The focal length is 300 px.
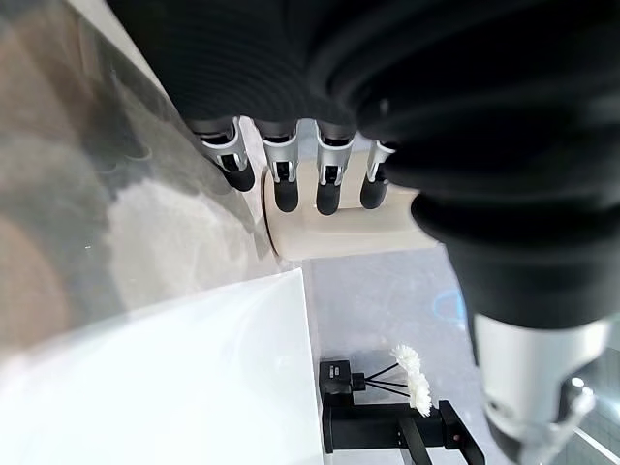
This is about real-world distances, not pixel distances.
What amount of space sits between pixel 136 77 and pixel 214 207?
2.25 inches

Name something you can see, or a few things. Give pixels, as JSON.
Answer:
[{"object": "cup", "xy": [340, 232]}]

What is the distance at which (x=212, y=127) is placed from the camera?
10.3cm

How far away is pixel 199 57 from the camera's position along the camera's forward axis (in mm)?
65

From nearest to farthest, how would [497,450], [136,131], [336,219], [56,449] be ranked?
[56,449]
[136,131]
[336,219]
[497,450]

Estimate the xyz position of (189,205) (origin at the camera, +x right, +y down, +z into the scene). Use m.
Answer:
(-0.049, -0.017, 0.114)

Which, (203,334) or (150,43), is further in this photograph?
(203,334)

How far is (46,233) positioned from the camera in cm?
6.0

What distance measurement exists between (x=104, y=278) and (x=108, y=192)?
2.2 centimetres

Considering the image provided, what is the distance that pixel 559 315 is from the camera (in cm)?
7.3

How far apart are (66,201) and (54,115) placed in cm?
1.8

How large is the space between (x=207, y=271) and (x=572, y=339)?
122mm

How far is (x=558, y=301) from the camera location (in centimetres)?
7.0

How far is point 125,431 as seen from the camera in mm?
77

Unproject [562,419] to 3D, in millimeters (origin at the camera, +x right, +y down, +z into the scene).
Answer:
(77, 53, 94)

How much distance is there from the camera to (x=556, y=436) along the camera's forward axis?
0.10 meters

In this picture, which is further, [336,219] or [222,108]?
[336,219]

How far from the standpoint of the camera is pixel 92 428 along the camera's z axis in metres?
0.07
